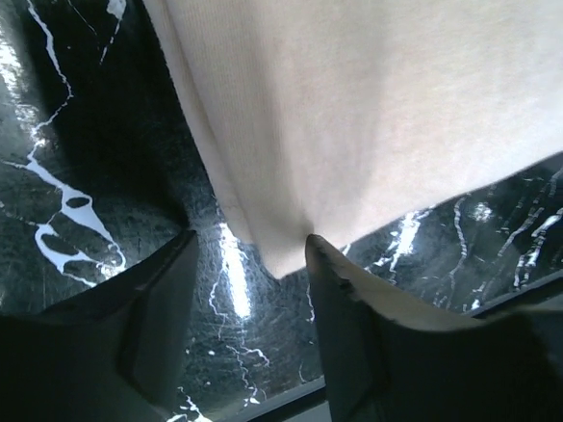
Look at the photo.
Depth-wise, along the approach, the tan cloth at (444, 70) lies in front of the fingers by three centimetres.
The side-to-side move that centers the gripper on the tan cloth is six centimetres right.
